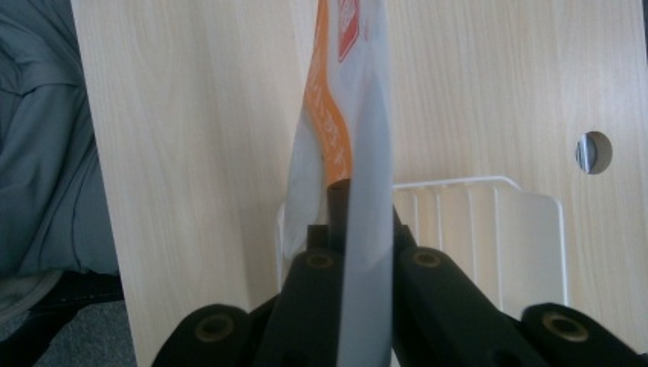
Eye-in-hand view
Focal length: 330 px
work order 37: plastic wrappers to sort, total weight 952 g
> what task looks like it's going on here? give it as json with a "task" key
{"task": "holding a plastic bag or wrapper with the gripper over a table, possibly to put it in or take it out of the container"}
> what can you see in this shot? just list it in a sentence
there's a black gripper, a white and orange plastic bag or wrapper, a white ribbed container, a light wood table with a round hole, and part of a person in grey clothing.
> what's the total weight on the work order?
952 g
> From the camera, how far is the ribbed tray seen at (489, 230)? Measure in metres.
0.289
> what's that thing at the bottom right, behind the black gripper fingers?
it's a white plastic tray or basket with ribbed sides.
